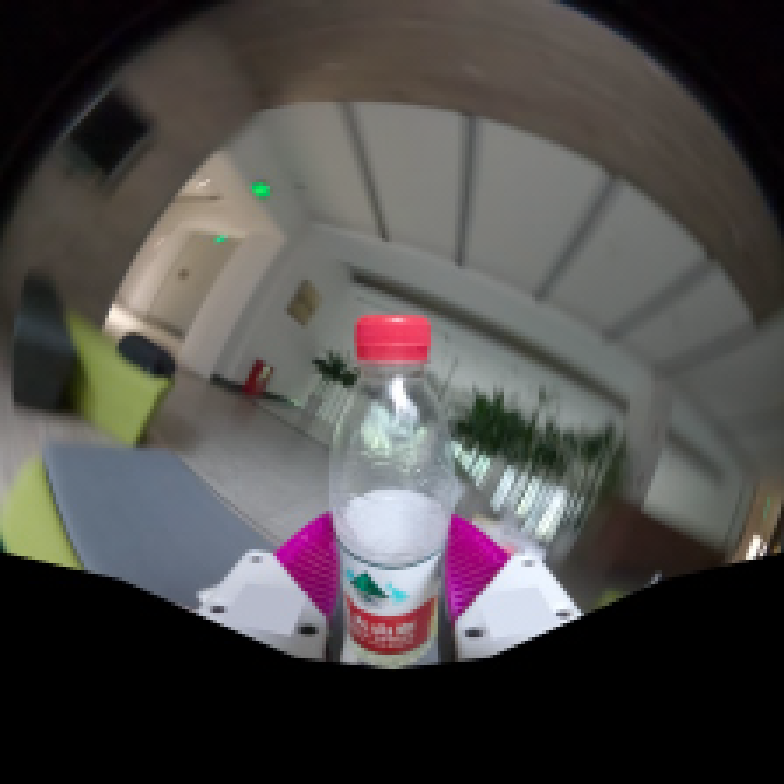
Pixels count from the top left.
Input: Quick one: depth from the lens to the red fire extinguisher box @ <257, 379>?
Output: 477.4 centimetres from the camera.
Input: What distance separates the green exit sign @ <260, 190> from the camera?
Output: Around 308.9 centimetres.
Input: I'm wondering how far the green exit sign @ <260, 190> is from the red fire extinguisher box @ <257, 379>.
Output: Best guess: 301.0 centimetres.
